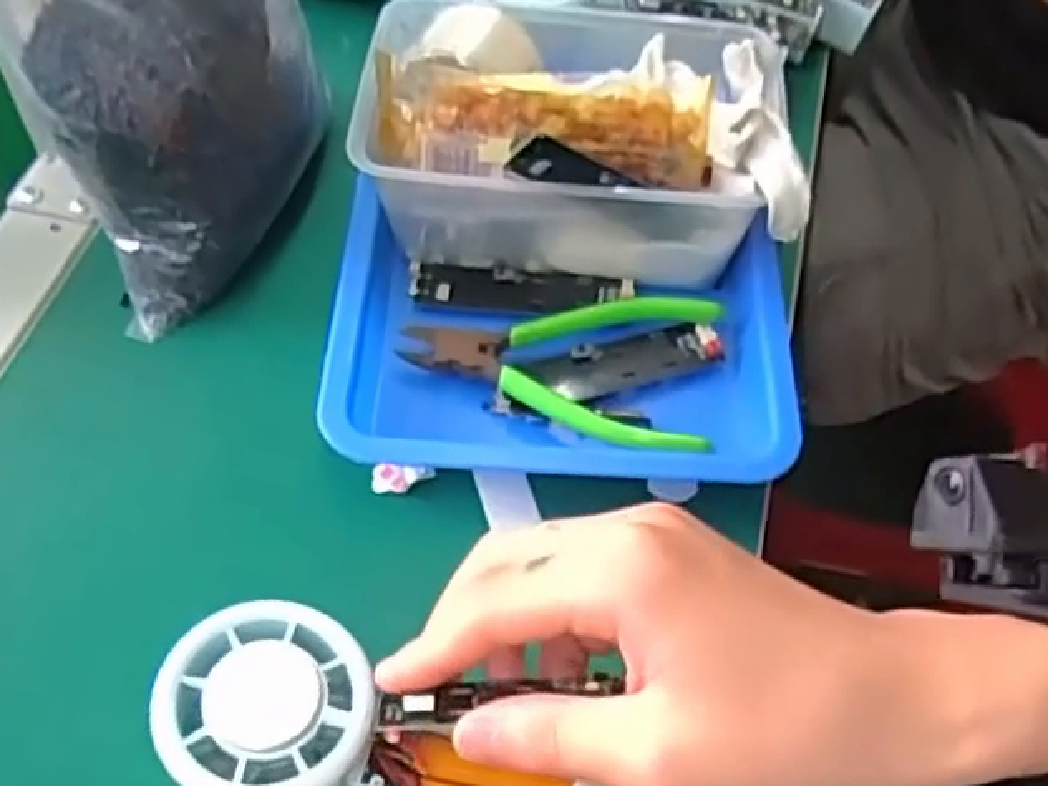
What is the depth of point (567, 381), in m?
0.407
